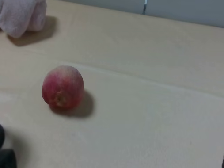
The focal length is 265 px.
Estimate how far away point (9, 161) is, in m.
0.105
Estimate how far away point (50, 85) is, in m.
0.419
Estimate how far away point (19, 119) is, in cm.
43.7
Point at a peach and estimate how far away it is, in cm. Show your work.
Location: (62, 87)
Edge pixels: (62, 65), (62, 109)
Apparent size = 109 - 65 = 44 px
Real size ~ 7.3 cm
Distance = focal length * real size / apparent size = 265 * 7.3 / 44 = 44.0 cm
